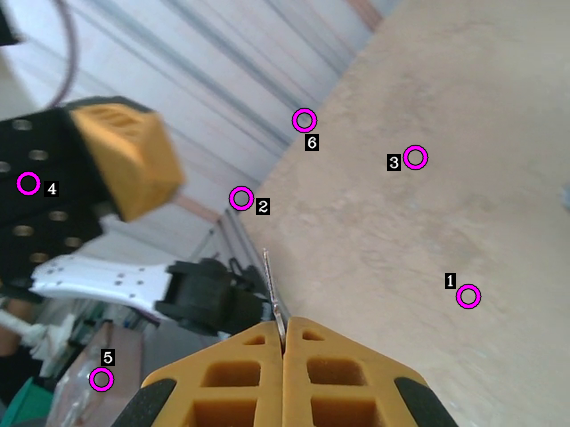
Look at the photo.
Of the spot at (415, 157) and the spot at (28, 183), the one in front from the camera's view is the spot at (28, 183).
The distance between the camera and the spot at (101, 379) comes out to 65 cm.
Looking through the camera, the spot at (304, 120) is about 75 cm away.
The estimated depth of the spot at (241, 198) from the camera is 78 cm.
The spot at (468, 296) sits 31 cm from the camera.
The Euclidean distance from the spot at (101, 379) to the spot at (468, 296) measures 66 cm.
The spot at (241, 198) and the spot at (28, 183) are 62 cm apart.
